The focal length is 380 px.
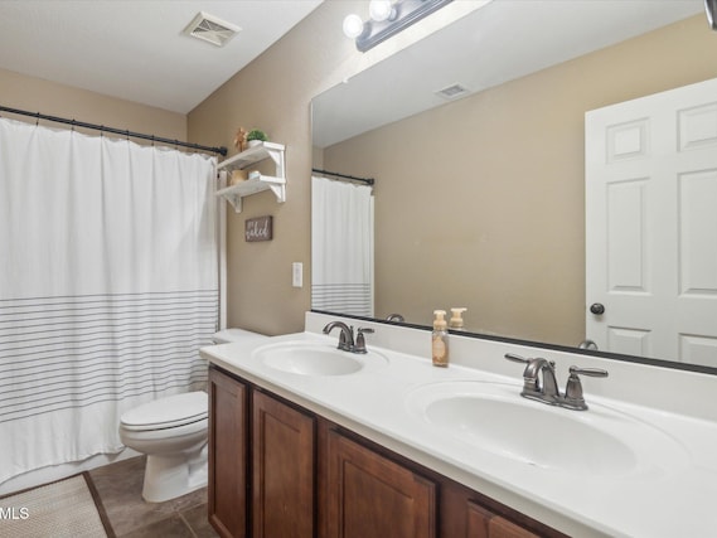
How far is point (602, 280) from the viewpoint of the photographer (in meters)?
1.03

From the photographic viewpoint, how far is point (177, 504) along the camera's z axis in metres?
1.84

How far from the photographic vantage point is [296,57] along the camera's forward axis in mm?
1977

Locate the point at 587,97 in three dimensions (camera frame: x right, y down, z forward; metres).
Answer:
(0.61, -0.46, 1.06)

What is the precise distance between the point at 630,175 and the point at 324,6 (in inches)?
61.0

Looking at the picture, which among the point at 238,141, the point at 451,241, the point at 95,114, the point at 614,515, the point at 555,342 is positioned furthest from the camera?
the point at 95,114

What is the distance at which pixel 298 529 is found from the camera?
1.07 meters

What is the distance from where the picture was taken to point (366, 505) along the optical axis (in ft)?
2.86

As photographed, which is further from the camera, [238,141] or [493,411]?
[238,141]

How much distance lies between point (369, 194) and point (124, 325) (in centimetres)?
168

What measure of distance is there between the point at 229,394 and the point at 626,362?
4.03 feet

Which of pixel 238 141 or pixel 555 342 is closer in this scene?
pixel 555 342

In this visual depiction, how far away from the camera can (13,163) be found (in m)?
1.91

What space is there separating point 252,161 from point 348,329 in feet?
4.32

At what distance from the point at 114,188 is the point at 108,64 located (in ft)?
2.49

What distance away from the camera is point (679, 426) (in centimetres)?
83

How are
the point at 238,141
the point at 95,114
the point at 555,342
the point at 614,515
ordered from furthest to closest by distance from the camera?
the point at 95,114 → the point at 238,141 → the point at 555,342 → the point at 614,515

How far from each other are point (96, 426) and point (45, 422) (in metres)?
0.24

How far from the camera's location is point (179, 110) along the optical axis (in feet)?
9.68

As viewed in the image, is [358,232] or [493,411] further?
[358,232]

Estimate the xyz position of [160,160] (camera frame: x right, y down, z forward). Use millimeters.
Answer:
(-1269, -695, 2399)

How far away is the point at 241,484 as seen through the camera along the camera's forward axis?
134cm

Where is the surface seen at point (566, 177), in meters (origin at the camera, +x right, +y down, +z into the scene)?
(0.58, -0.26, 1.09)
